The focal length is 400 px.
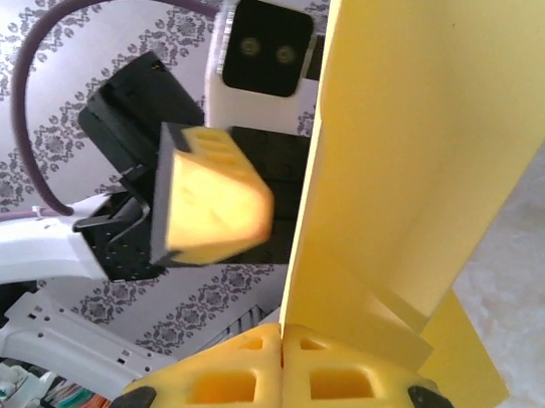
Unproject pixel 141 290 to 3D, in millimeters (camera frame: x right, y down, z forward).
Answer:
(-252, 167, 764)

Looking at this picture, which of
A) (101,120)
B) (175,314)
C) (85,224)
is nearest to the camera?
(101,120)

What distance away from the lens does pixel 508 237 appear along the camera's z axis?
1.612ft

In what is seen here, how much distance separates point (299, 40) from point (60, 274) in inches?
10.98

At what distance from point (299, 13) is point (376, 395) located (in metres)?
0.167

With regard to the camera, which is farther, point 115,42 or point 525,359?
point 115,42

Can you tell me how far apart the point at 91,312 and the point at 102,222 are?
1.822 ft

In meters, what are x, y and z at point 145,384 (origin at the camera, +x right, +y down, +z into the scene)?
(-0.021, 0.030, 0.067)

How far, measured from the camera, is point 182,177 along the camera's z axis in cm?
12.4

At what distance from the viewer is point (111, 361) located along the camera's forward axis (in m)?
0.432

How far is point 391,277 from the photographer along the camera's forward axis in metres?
0.108

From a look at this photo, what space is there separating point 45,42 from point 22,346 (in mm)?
458

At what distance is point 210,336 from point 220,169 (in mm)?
746

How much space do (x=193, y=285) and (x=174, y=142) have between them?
67.4 centimetres

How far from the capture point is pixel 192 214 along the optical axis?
0.124 meters

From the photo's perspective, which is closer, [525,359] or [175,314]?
[525,359]

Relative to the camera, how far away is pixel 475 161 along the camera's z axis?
0.306 ft

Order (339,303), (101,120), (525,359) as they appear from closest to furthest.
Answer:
(339,303)
(101,120)
(525,359)

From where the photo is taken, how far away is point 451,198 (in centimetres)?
9.7

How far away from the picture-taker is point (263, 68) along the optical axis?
7.39 inches

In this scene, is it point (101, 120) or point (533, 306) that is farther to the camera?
point (533, 306)

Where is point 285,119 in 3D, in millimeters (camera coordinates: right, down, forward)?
(7, -44, 203)

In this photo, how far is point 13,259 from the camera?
0.339m
